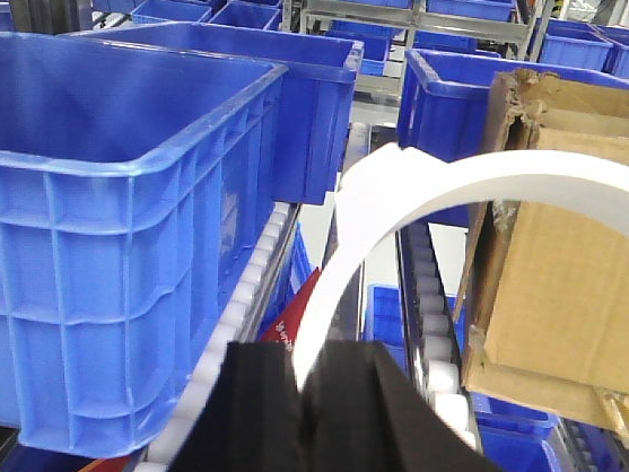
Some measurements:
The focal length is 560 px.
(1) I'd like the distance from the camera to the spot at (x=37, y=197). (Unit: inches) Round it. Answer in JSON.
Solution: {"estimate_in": 9}
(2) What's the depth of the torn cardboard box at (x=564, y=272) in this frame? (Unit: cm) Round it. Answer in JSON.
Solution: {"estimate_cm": 35}
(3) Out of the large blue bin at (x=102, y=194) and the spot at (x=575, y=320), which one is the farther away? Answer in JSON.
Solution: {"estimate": "spot at (x=575, y=320)"}
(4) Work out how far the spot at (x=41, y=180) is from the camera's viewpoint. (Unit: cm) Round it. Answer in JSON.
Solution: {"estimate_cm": 23}
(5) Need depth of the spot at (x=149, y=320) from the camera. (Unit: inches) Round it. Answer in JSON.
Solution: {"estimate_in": 11}
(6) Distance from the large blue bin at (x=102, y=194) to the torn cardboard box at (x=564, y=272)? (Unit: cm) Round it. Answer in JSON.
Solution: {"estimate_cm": 27}
